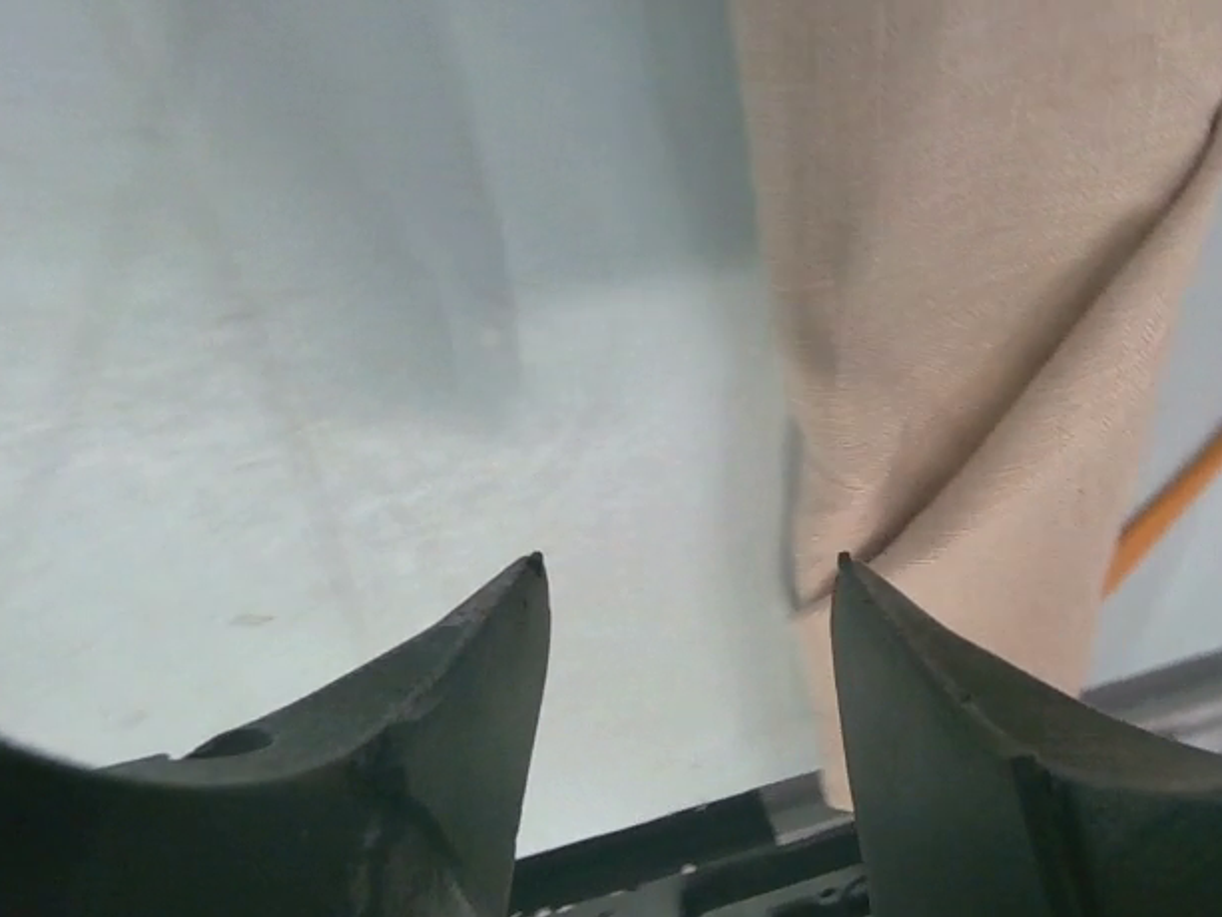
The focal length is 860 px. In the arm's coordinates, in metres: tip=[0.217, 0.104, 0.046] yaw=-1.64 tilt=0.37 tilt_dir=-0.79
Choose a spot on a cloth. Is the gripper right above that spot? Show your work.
Cloth: pixel (993, 138)
Spot straight below the gripper: (648, 462)
Gap right in the picture ≈ 0.054 m
Gap up in the picture ≈ 0.067 m
Picture right, in the arm's axes = (cos(yaw), sin(yaw)) = (cos(-1.64), sin(-1.64)) = (-0.069, -0.998)
Picture up, in the arm's axes = (-sin(yaw), cos(yaw)) = (0.998, -0.069)
Move = gap right * picture right + gap up * picture up = 0.054 * (-0.069, -0.998) + 0.067 * (0.998, -0.069) = (0.063, -0.059) m
Target = tip + move = (0.217, 0.104) + (0.063, -0.059) = (0.280, 0.045) m
Distance to move = sqrt(0.063^2 + (-0.059)^2) = 0.086 m
Lined up (within 0.02 m)? 0.086 >= 0.02, so no
